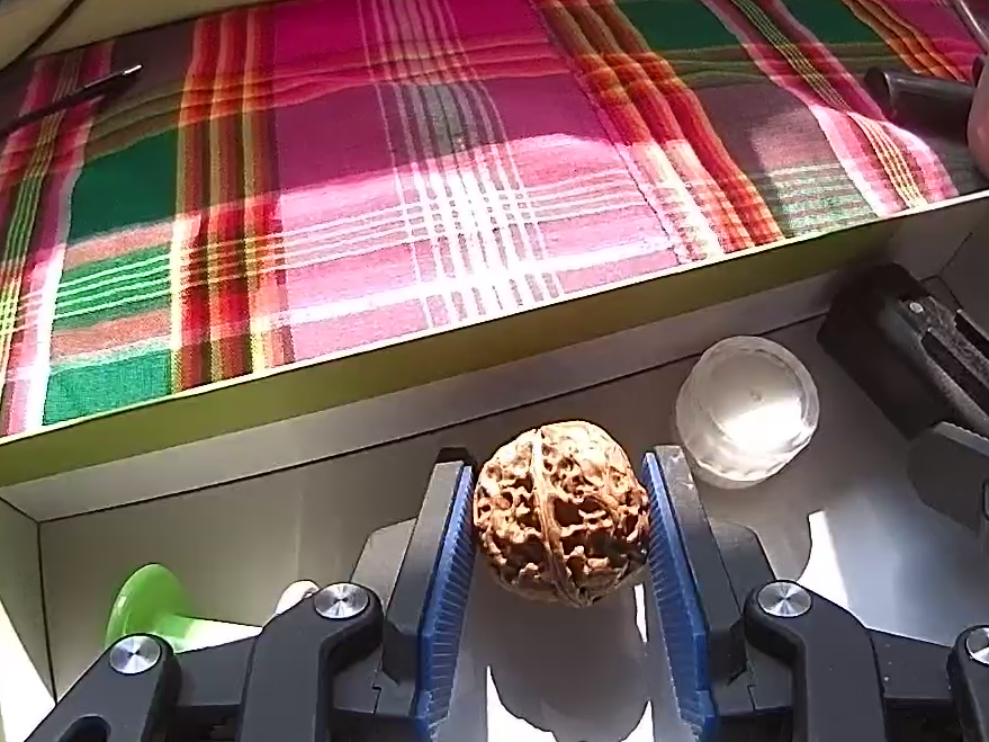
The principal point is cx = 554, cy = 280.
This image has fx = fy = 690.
What are the coordinates, in inches, of the brown wrinkled walnut in a camera-centered frame with axes x right, y down, z forward? -> 0.0, 1.3, 4.1
